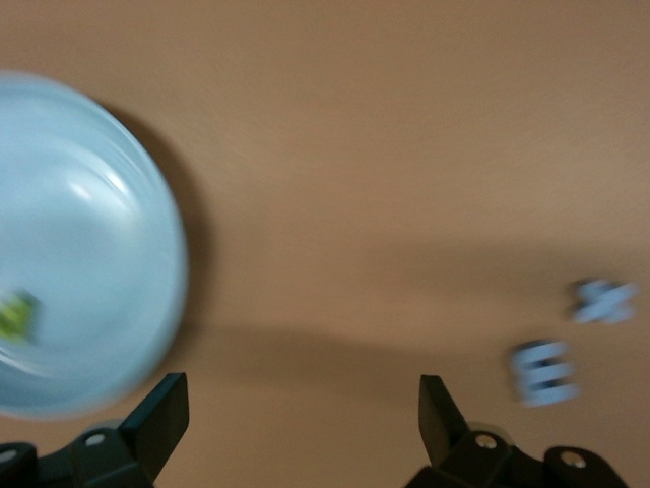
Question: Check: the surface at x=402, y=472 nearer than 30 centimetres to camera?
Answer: Yes.

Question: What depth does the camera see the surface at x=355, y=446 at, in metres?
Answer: Around 0.253 metres.

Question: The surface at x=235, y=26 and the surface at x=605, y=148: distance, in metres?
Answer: Around 0.228 metres.

